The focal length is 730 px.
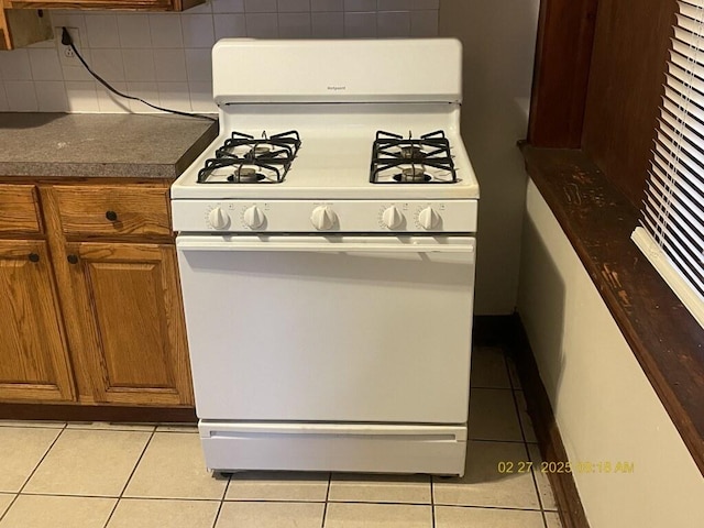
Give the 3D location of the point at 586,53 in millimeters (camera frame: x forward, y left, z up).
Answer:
(2146, -692, 620)

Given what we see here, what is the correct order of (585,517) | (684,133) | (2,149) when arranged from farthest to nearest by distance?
(2,149) → (585,517) → (684,133)

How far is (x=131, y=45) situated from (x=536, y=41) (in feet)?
4.19

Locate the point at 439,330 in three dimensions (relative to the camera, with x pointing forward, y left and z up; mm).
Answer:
(1788, -215, -163)

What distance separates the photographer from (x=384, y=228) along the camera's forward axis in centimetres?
167

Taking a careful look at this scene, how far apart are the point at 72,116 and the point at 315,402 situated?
1287mm

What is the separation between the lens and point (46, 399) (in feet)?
7.28

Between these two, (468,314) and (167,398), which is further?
(167,398)

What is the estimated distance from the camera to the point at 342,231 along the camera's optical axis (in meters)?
1.69

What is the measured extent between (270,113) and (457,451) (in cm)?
109

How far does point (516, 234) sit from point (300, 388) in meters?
1.04

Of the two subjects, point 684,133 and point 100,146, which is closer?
point 684,133

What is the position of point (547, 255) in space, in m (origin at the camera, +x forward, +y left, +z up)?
(2.15, -0.58, 0.02)

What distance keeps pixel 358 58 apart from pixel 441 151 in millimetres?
390

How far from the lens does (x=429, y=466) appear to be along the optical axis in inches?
78.0

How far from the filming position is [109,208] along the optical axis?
192 centimetres

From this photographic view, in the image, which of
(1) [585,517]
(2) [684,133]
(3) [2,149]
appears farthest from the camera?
(3) [2,149]

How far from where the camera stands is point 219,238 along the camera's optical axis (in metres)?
1.71

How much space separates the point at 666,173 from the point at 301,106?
3.46 feet

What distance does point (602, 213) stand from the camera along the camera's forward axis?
176 cm

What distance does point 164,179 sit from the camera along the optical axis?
6.20 ft

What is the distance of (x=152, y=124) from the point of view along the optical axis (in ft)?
7.47

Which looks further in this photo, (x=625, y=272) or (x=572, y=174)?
(x=572, y=174)
